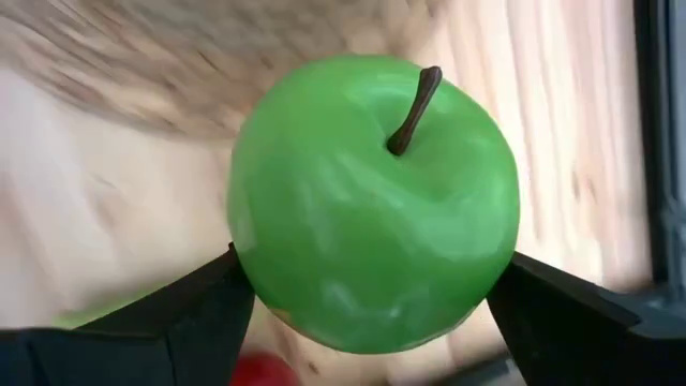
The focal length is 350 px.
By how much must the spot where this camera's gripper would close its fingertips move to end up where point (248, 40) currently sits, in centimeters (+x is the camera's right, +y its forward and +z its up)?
(-7.3, 12.5, 12.3)

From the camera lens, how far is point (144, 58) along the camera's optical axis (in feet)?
0.731

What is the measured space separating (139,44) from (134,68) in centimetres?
1.5

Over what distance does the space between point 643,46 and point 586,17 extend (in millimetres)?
68

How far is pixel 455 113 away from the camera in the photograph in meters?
0.084

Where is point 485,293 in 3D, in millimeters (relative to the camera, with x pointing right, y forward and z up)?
(34, 82, -23)

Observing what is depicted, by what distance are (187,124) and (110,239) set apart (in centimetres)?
9.9

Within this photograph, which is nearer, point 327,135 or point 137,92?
point 327,135

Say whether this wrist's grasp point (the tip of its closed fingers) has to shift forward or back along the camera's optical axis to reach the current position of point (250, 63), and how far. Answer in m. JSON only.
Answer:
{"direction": "forward", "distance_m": 0.129}

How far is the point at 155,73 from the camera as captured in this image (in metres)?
0.226

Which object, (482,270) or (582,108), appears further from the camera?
(582,108)

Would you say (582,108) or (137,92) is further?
(582,108)

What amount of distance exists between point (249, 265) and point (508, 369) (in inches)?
13.47

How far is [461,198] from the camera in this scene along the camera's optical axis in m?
0.073

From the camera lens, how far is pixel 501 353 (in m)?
0.344

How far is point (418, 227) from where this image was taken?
6.9 centimetres

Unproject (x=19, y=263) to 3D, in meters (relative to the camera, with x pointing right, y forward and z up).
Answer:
(-0.217, 0.233, -0.046)

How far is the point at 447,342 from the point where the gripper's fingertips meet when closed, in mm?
267

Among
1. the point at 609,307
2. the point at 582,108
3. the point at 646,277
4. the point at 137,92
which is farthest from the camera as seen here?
the point at 646,277

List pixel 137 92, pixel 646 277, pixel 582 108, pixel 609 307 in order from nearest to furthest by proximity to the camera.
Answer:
pixel 609 307 < pixel 137 92 < pixel 582 108 < pixel 646 277

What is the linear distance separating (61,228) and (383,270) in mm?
260

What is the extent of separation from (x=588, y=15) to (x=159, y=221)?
40.2cm

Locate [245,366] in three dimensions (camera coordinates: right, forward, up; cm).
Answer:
(-7.0, 25.7, -12.7)

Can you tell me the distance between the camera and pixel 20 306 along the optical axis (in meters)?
0.237

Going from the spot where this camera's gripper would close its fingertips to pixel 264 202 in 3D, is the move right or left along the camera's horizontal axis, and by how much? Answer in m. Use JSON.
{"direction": "left", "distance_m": 0.027}

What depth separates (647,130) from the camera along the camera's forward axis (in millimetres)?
341

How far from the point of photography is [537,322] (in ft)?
0.262
